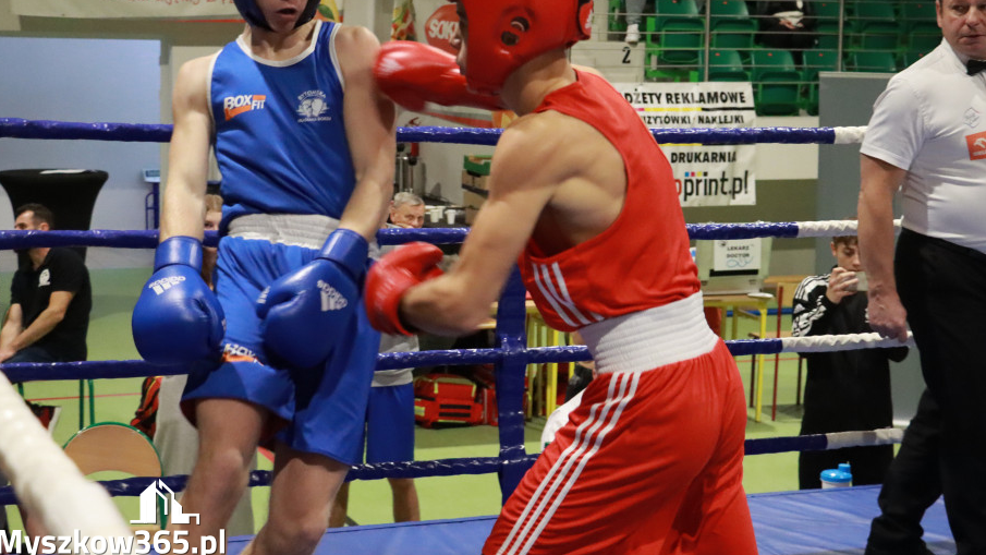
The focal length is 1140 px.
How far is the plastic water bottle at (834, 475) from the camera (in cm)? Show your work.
Endpoints: (820, 476), (852, 476)
True size ~ 11.3 cm
Size in the image = 852 - 820 = 32 px
Depth = focal length * true size / size in the image = 1140 * 11.3 / 32 = 402.6 cm
